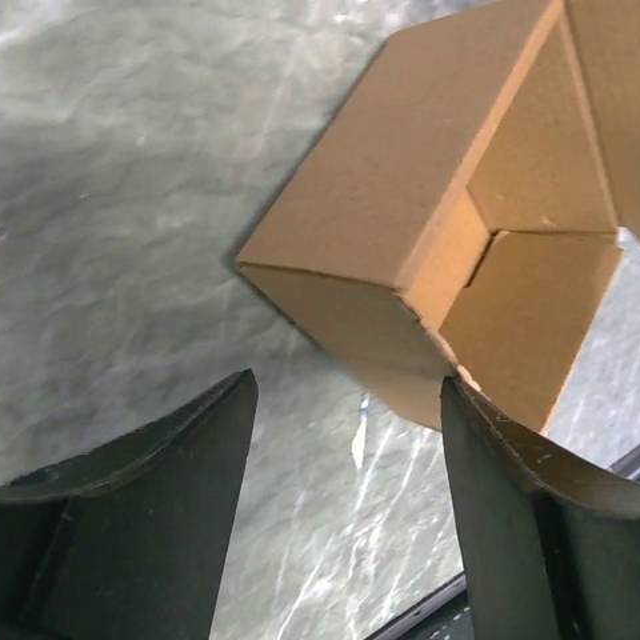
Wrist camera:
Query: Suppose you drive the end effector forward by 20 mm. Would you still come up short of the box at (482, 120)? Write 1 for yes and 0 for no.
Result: 1
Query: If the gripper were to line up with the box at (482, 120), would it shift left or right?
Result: right
